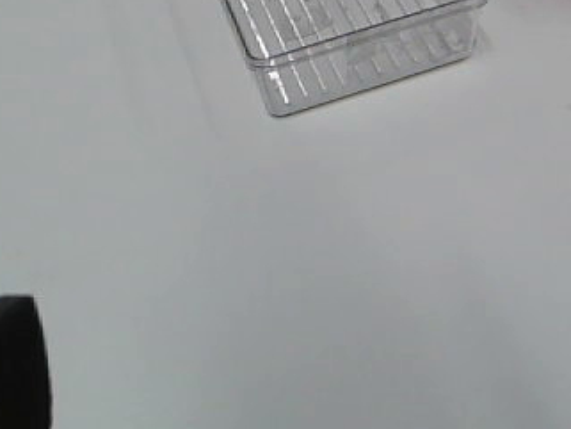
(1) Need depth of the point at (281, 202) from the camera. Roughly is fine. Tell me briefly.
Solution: Around 17 inches.
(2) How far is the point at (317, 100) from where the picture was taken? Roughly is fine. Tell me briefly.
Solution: Close to 19 inches.
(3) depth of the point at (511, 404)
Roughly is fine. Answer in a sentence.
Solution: Its depth is about 15 inches.
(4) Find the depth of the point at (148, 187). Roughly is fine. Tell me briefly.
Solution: Maybe 18 inches.
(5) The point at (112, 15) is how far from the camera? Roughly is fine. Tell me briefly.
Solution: Somewhere near 21 inches.
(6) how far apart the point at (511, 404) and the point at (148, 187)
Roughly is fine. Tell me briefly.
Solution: Close to 8 inches.
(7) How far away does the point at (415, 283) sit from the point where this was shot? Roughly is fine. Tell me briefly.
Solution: About 16 inches.
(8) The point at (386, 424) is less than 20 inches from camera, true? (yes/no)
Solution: yes
